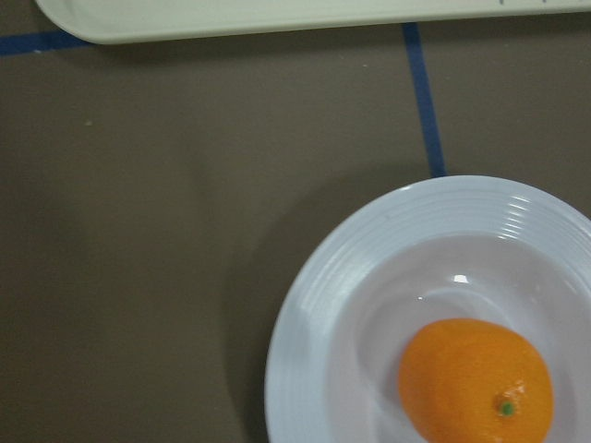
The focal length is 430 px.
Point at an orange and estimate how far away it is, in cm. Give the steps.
Location: (475, 385)
Endpoints: (398, 380), (549, 380)
Size in the image = 549 - 398 = 151 px
True size ≈ 7.1 cm
Distance = focal length * true size / size in the image = 430 * 7.1 / 151 = 20.2 cm
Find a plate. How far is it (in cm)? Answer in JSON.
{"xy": [487, 248], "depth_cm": 22.9}
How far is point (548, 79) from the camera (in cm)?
26.0
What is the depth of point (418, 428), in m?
0.213
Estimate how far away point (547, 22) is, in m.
0.260
